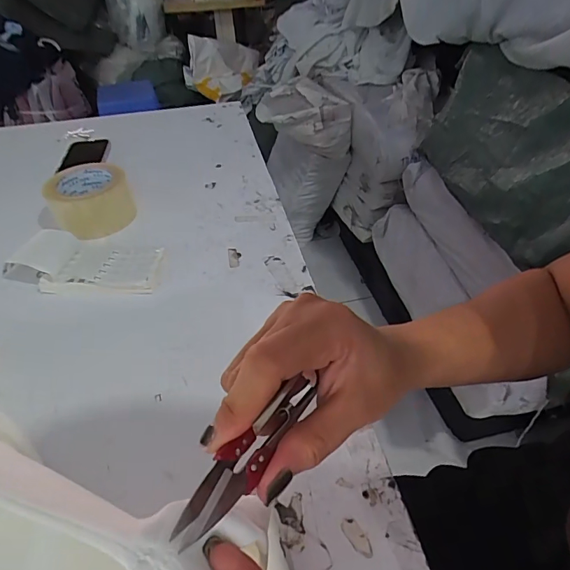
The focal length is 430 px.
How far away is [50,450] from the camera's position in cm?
38.2

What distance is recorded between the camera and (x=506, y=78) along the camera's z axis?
95.6 centimetres

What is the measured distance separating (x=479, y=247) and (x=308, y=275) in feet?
2.518

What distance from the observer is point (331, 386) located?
206mm

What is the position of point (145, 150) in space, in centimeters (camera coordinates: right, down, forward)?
(-26.6, -25.8, 82.9)

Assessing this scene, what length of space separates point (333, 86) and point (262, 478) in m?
1.683

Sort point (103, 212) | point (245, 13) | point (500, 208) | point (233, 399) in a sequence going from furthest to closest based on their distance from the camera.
point (245, 13) > point (500, 208) > point (103, 212) > point (233, 399)

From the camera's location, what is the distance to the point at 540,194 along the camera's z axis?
87.9cm

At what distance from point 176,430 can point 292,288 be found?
21.2cm

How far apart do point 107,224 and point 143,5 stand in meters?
1.512

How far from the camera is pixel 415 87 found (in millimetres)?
1385

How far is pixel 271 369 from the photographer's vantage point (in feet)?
0.562

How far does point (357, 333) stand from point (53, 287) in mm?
453

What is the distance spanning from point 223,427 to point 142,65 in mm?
2294

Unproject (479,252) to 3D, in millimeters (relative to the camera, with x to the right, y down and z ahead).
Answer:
(509, -85, 1129)

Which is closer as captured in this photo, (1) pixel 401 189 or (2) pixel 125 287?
(2) pixel 125 287

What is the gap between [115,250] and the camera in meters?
0.577

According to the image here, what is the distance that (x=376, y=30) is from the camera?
1.494 metres

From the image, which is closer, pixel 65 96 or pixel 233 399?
pixel 233 399

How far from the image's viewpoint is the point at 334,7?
157.2 cm

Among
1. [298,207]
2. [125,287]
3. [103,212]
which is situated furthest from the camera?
[298,207]

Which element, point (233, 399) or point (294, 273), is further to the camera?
point (294, 273)

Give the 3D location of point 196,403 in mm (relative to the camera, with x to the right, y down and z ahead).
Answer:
(-83, 111, 410)
